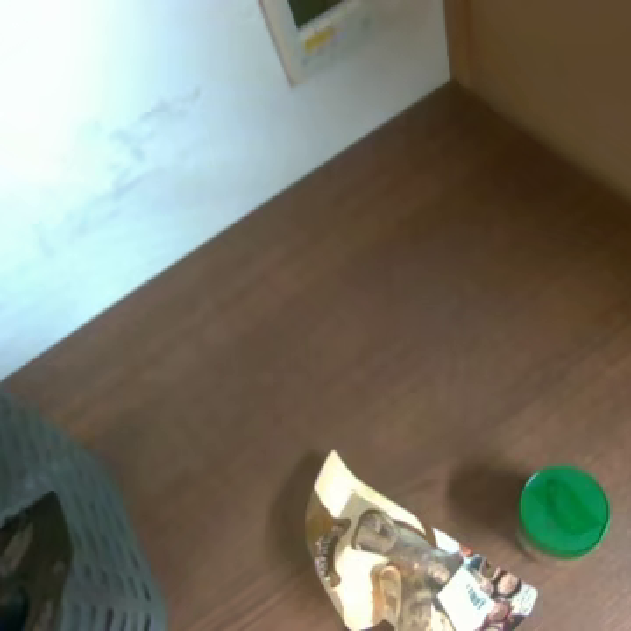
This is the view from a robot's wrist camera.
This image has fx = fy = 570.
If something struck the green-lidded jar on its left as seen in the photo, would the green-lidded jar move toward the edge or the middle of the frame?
the edge

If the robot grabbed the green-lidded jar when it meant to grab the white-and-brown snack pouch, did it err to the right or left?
right

